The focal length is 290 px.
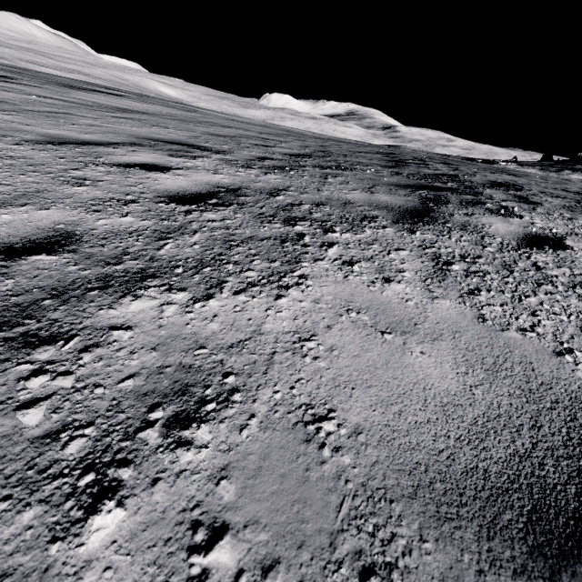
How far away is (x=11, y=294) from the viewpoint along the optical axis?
4.28 ft

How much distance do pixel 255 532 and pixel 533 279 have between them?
2.36 m

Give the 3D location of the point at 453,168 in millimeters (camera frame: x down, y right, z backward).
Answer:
(-3267, 4336, -7773)

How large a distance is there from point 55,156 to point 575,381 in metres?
4.42

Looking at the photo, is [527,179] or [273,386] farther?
[527,179]

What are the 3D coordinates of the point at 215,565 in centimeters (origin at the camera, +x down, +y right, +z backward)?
(61, -17, -65)

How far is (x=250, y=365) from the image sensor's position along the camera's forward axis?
1143 millimetres

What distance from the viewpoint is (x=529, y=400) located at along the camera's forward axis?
1.17 m

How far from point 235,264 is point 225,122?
41.2 feet

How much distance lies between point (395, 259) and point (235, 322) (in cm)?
128

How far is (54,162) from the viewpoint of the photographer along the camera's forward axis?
2840mm

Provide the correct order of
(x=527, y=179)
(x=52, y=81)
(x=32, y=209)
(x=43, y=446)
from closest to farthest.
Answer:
1. (x=43, y=446)
2. (x=32, y=209)
3. (x=527, y=179)
4. (x=52, y=81)

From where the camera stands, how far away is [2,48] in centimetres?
6988

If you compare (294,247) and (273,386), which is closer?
(273,386)

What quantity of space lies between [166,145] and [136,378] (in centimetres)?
458

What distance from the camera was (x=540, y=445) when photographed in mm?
1015

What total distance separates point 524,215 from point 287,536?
164 inches

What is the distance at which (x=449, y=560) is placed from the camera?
0.71 meters

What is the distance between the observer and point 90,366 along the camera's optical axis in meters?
1.05

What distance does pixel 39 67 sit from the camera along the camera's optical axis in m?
63.6

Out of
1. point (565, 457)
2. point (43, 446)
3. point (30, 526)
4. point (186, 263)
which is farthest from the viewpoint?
point (186, 263)

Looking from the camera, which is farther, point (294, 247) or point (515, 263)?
point (515, 263)

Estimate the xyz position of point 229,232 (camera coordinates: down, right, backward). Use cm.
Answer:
(-44, -46, -216)
